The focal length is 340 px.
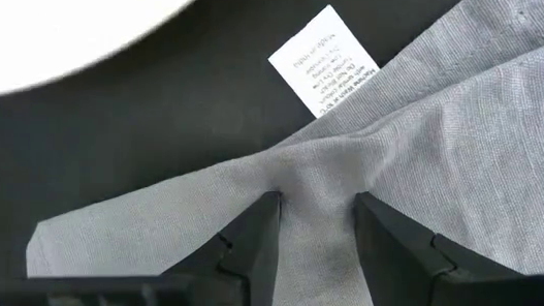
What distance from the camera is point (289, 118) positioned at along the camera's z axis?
0.10 metres

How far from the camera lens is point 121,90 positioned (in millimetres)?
111

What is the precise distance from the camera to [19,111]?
0.12 metres

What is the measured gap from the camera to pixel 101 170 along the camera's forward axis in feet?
0.38

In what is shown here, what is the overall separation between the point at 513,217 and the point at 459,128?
33mm

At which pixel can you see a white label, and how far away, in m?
[325,62], 0.101 m

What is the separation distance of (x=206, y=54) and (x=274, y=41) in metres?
0.02

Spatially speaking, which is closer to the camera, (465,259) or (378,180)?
(465,259)

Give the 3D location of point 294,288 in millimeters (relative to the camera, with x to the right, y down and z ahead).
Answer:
(8, 45, 110)

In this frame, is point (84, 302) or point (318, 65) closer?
point (84, 302)

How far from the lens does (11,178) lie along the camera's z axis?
0.399 ft

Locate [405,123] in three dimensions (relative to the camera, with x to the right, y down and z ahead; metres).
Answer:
(0.040, -0.009, 0.097)

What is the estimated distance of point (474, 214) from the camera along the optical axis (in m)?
0.10

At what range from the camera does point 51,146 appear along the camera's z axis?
11.8cm

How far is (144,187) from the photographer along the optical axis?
11.4 centimetres

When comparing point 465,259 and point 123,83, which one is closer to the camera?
point 465,259

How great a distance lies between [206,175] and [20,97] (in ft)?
0.23

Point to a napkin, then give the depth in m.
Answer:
[459,134], 0.096 m

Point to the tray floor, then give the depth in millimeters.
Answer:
(120, 144), 114 millimeters
